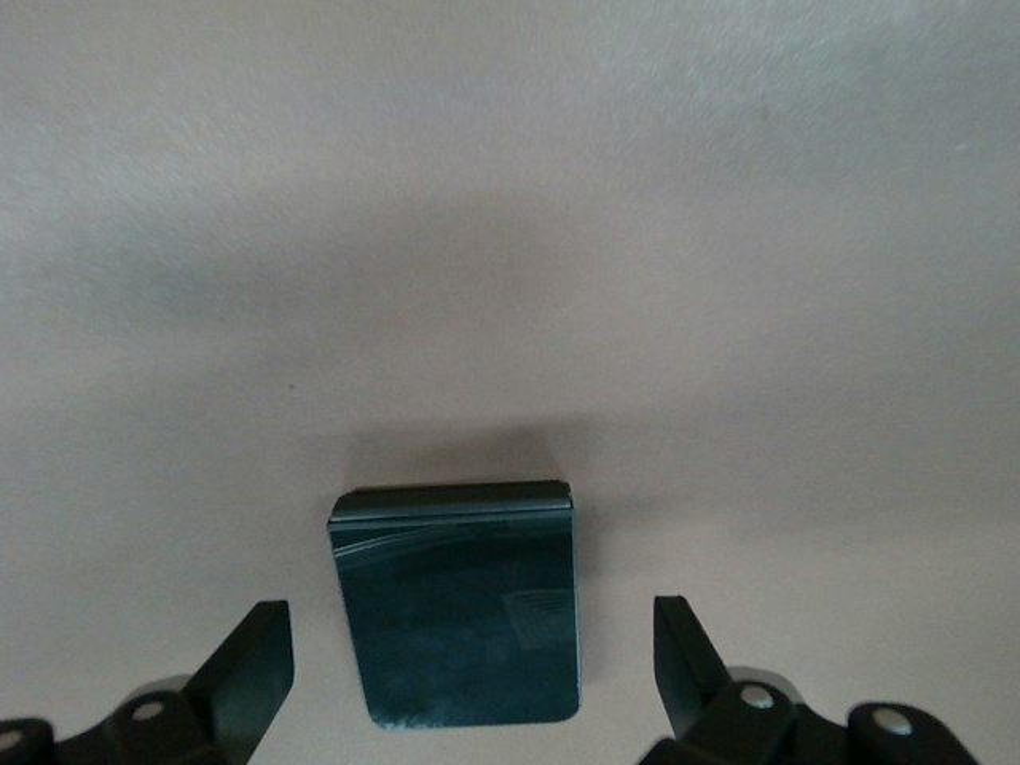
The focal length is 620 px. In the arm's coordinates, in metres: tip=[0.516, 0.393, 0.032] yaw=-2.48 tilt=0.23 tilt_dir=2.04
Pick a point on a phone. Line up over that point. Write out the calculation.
Phone: pixel (461, 603)
Where the gripper would land: (478, 574)
Error right in the image ≈ -0.005 m
Error up in the image ≈ -0.010 m
Image right, in the arm's axes = (cos(yaw), sin(yaw)) = (cos(-2.48), sin(-2.48)) = (-0.789, -0.614)
Image up, in the arm's axes = (-sin(yaw), cos(yaw)) = (0.614, -0.789)
Move = error right × image right + error up × image up = -0.005 × (-0.789, -0.614) + (-0.010) × (0.614, -0.789) = (-0.002, 0.011) m
Target = tip + move = (0.516, 0.393) + (-0.002, 0.011) = (0.514, 0.404) m
Distance to move = √((-0.002)² + 0.011²) = 0.011 m
Already lined up (within 0.02 m)? 0.011 < 0.02, so yes
